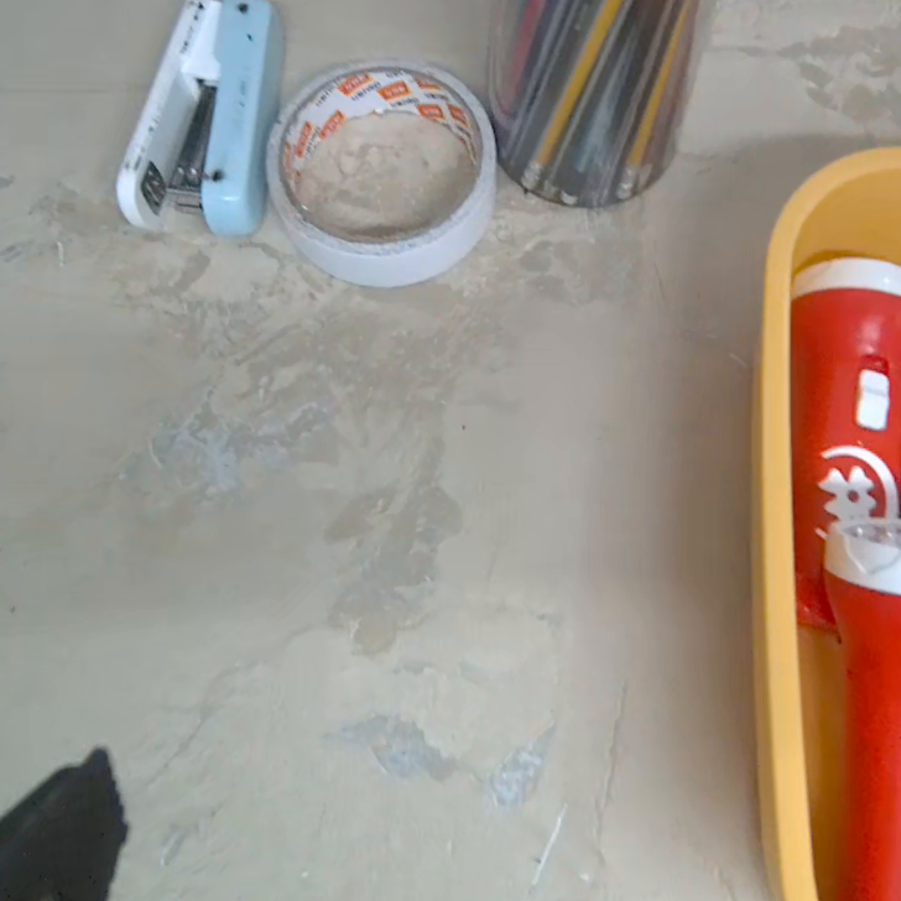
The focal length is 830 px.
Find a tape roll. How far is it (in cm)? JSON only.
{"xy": [385, 256], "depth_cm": 31.3}
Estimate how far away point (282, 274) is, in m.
0.334
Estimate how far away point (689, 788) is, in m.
0.265
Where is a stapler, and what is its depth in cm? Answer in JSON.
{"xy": [196, 152], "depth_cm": 33.0}
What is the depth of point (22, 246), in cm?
33.9
